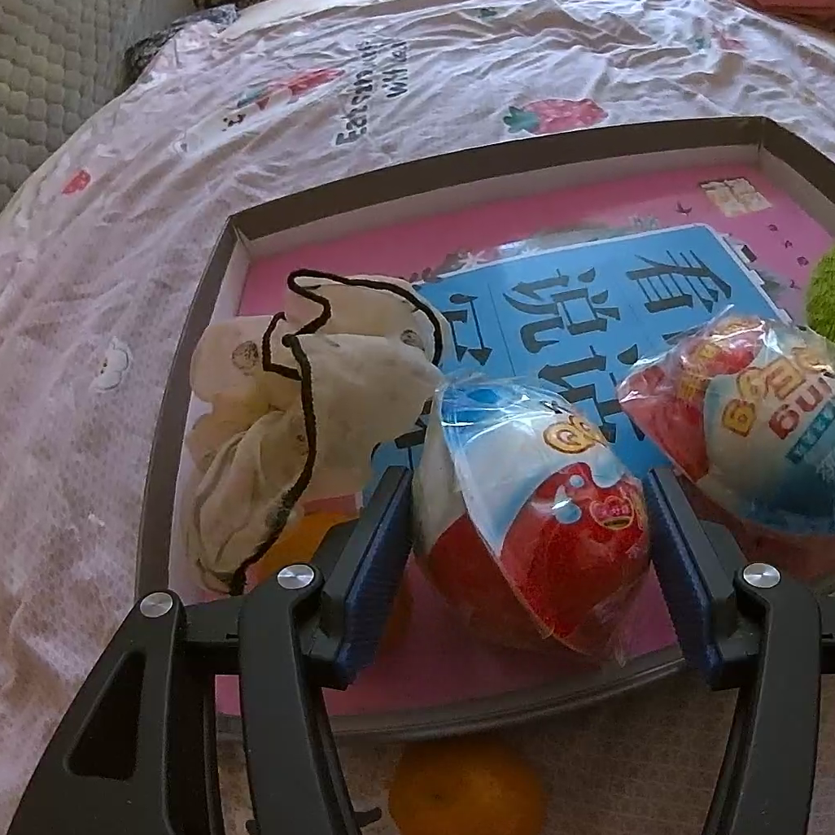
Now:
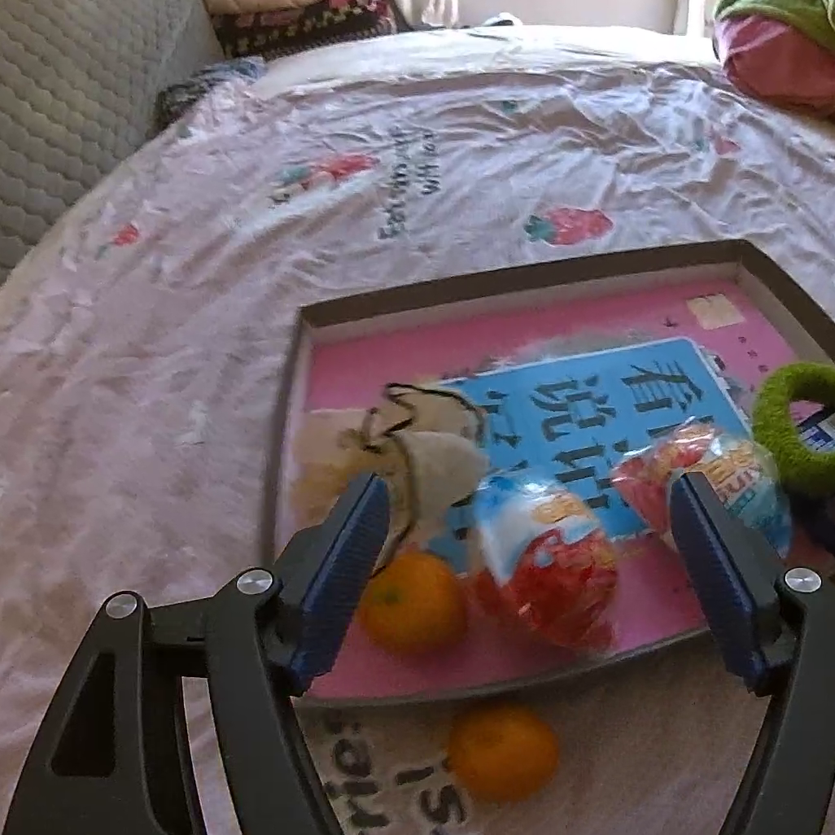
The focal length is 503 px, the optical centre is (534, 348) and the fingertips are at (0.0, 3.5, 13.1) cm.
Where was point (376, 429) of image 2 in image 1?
[277, 337]
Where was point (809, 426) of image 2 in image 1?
out of view
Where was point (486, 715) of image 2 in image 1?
[442, 761]
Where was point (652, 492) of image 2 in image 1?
[679, 414]
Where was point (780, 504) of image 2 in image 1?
out of view
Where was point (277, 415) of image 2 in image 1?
[187, 340]
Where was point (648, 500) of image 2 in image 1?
[673, 427]
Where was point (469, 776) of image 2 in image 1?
out of view
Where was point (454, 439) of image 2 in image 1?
[390, 345]
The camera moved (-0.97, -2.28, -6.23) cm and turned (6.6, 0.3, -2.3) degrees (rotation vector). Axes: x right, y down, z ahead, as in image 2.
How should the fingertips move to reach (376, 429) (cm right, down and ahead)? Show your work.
In image 1: (277, 337)
Lens distortion: too large to triangulate
Depth by eye ≈ 17.8 cm
Right of the camera ≈ -5.8 cm
Down from the camera ≈ 3.0 cm
Offset = (right, down, depth) - fingertips = (-5.8, 3.0, 17.8) - (0.0, 3.5, 13.1) = (-5.8, -0.5, 4.7) cm
If I closed now, would that point be between the fingertips? no
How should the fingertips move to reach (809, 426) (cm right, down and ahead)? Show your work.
In image 1: out of view, so can't triangulate
Depth by eye ≈ 21.0 cm
Right of the camera ≈ 13.0 cm
Down from the camera ≈ 3.7 cm
Offset = (right, down, depth) - fingertips = (13.0, 3.7, 21.0) - (0.0, 3.5, 13.1) = (13.0, 0.2, 7.9) cm
If I closed now, would that point be between the fingertips? no
